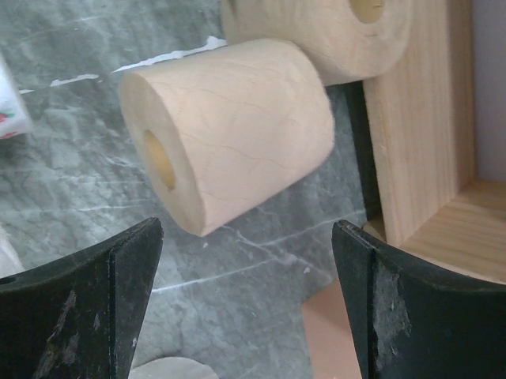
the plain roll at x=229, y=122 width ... 0.10 m.
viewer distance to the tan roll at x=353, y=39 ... 0.21 m.
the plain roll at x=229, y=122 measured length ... 0.14 m.
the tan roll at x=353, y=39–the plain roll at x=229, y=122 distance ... 0.11 m.
